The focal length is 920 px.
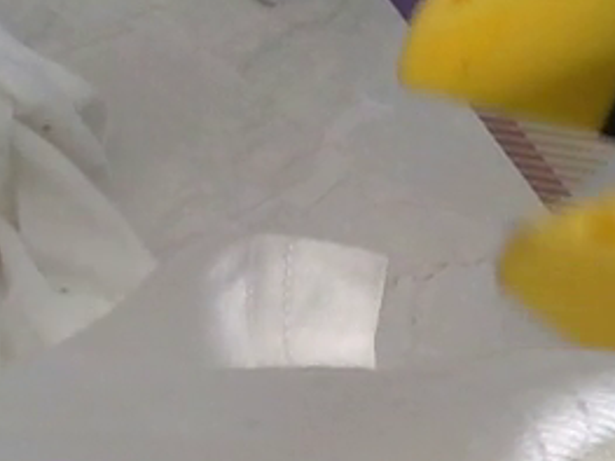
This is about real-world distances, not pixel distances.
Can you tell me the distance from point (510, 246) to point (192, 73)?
0.400m

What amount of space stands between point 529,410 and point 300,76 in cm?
52.6

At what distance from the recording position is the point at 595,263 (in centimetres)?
14.0

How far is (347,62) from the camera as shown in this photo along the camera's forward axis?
24.89 inches

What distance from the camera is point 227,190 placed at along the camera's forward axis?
1.607 feet

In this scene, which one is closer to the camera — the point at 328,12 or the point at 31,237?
the point at 31,237

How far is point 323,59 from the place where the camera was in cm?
61.7

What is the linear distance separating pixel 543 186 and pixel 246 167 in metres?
0.347

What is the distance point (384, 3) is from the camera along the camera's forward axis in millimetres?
712

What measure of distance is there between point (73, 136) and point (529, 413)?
1.009 feet

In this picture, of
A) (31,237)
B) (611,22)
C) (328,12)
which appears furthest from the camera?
(328,12)

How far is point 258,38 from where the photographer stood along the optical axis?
58.4cm

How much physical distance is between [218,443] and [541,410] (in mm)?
28

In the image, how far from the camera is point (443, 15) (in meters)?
0.177

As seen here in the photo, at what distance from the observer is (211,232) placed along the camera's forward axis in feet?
1.526

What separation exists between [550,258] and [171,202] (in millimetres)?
333

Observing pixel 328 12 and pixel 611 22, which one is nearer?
pixel 611 22

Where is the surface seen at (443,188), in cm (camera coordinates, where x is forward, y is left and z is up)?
(62.2, -9.1, 2.7)

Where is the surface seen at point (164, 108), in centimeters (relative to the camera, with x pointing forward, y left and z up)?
(49.5, 7.5, 6.3)

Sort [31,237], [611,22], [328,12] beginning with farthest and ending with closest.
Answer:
[328,12]
[31,237]
[611,22]

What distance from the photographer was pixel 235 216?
1.581ft

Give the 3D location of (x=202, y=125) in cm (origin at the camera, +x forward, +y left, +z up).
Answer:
(50.5, 5.7, 5.6)
